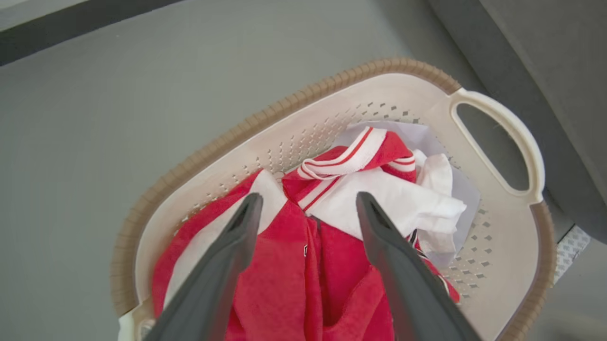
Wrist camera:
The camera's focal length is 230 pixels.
Input: Estimate depth: pixel <409, 113>. Report lengths in centimeters. Leave out the unit.
Output: 22.4
Input: Estimate depth: pixel <151, 70>. Report lengths in centimeters. Leave out the unit.
Output: 31.3
Input: Estimate depth: pixel <66, 237>. Report lengths in centimeters. Leave out the unit.
Output: 25.2
Input: Estimate depth: pixel <144, 59>. Report lengths in centimeters. Leave out the unit.
Output: 31.4
Input: Estimate depth: pixel <492, 142>. Report lengths in centimeters. Leave out the unit.
Output: 36.4
Input: Estimate depth: pixel <362, 158>. Report lengths in centimeters. Leave out the unit.
Output: 18.8
